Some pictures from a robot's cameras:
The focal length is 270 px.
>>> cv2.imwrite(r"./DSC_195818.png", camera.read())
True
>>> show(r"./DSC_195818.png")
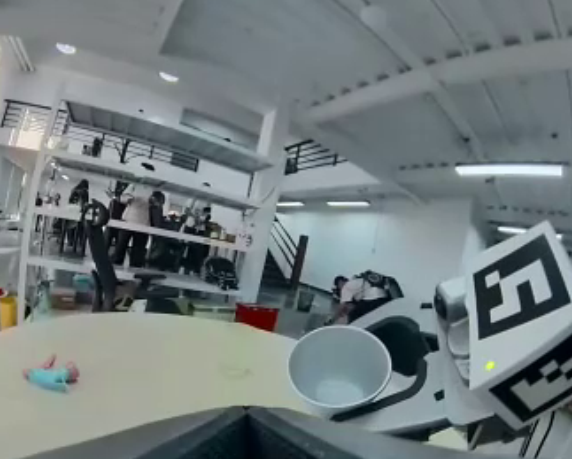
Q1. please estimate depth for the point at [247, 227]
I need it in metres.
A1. 2.51

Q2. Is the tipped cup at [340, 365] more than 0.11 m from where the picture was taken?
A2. Yep

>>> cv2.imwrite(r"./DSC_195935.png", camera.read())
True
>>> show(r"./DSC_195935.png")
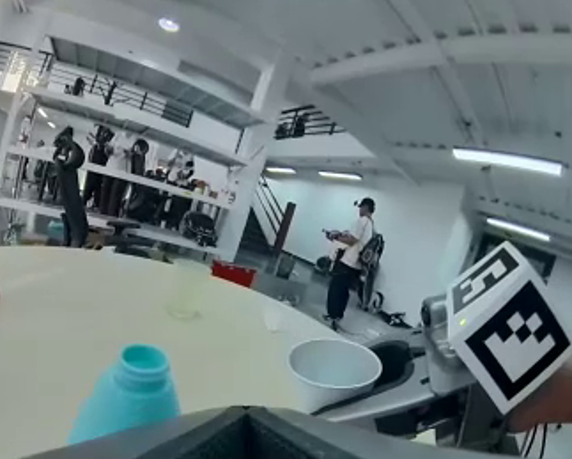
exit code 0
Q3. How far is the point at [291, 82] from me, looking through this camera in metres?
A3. 3.07

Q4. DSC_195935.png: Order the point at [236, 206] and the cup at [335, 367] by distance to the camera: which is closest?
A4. cup at [335, 367]

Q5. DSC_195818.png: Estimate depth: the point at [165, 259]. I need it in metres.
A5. 2.62

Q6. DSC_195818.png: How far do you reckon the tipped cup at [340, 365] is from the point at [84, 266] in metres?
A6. 1.98

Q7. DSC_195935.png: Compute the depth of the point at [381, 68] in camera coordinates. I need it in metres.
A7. 2.37

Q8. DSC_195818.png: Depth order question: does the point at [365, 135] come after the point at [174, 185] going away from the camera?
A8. Yep

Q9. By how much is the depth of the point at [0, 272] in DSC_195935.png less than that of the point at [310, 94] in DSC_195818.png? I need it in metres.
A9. 2.69

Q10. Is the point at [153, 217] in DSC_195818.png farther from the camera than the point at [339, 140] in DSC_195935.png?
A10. Nope

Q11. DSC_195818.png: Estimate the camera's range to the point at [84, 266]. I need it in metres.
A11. 1.54

